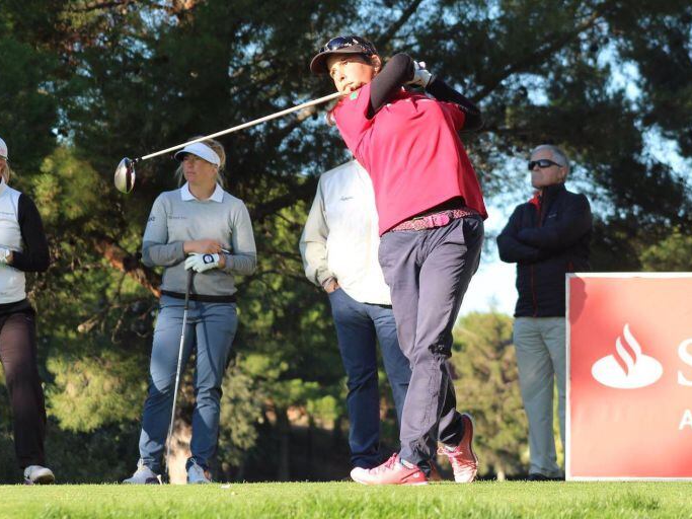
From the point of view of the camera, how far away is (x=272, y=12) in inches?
918

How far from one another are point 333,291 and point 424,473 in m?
3.46

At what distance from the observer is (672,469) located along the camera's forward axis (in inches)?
489

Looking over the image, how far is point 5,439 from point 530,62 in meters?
18.4

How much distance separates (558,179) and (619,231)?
1399 cm

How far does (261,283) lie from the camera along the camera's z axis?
33057 millimetres

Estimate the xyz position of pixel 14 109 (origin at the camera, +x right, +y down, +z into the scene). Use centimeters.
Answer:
(-254, -114, 1936)

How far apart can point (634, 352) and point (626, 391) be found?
0.20 meters

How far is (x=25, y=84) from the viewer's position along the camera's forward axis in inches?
776

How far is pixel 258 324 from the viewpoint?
39212 mm

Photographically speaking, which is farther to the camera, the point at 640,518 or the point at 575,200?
the point at 575,200

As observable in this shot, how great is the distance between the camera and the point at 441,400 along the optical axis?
33.2 ft

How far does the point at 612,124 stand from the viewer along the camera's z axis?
2760cm

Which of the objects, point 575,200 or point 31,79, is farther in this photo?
point 31,79

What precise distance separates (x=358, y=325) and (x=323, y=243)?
945 mm

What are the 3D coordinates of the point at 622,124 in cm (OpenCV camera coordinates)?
(302, -148, 2764)

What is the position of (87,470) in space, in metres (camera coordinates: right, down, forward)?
(-5.26, 4.30, 51.50)

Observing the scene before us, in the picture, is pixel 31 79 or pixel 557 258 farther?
pixel 31 79

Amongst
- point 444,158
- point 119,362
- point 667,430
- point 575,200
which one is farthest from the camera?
point 119,362

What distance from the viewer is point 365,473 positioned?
10360 millimetres

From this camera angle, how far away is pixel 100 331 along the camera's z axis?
3267 cm

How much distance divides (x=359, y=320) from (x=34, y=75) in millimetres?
7380

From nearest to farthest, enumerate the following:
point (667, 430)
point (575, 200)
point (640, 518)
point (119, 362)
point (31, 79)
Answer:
point (640, 518)
point (667, 430)
point (575, 200)
point (31, 79)
point (119, 362)
